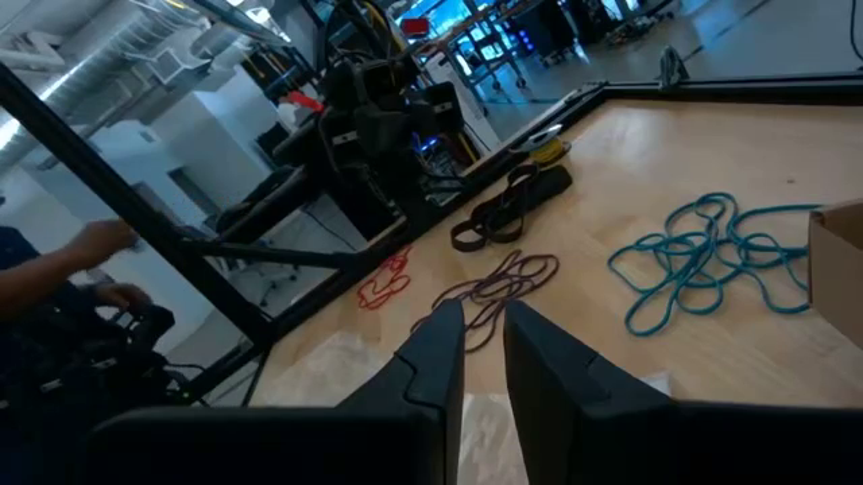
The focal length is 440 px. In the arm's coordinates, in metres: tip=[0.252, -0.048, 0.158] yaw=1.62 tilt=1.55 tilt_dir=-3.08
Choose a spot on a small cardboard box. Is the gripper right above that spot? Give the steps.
Small cardboard box: pixel (838, 220)
Spot straight below the gripper: below the image
Error right in the image ≈ 0.131 m
Error up in the image ≈ 0.081 m
Image right, in the arm's axes = (cos(yaw), sin(yaw)) = (cos(1.62), sin(1.62)) = (-0.049, 0.999)
Image up, in the arm's axes = (-sin(yaw), cos(yaw)) = (-0.999, -0.049)
Move = error right × image right + error up × image up = 0.131 × (-0.049, 0.999) + 0.081 × (-0.999, -0.049) = (-0.087, 0.127) m
Target = tip + move = (0.252, -0.048) + (-0.087, 0.127) = (0.165, 0.079) m
Length of the move = √((-0.087)² + 0.127²) = 0.154 m
Lined up (within 0.02 m)? 0.154 ≥ 0.02, so no
